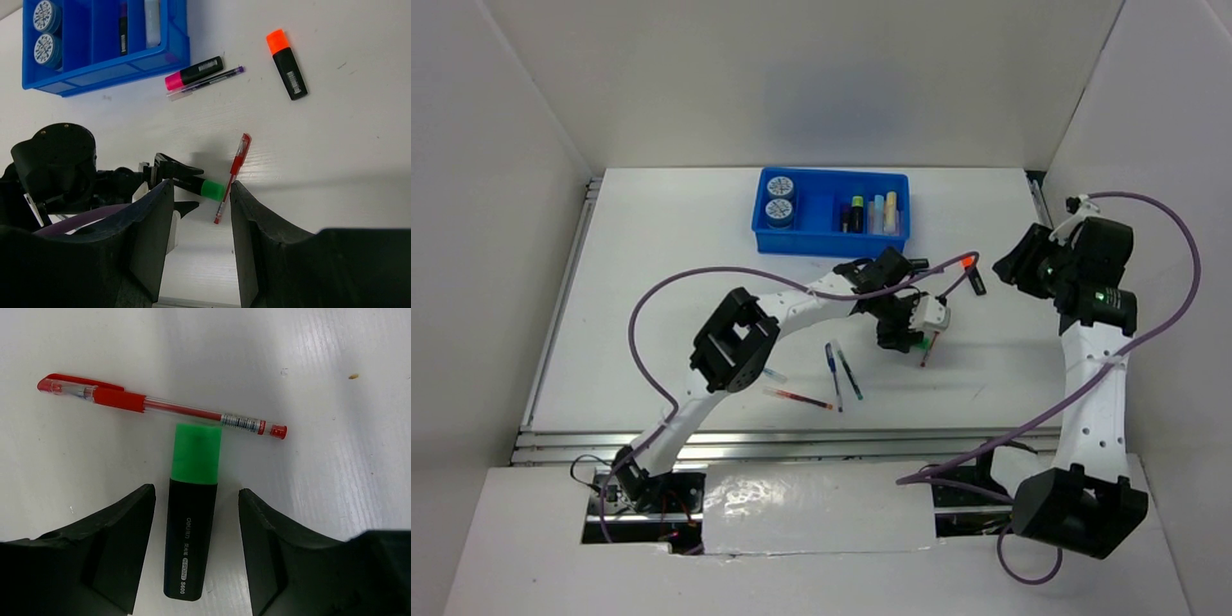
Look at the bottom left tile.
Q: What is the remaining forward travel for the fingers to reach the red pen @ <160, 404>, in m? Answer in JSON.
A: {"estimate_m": 0.040}
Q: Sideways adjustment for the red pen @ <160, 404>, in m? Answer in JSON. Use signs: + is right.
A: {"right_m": -0.021}
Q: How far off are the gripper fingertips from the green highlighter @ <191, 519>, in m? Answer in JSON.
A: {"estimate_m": 0.017}
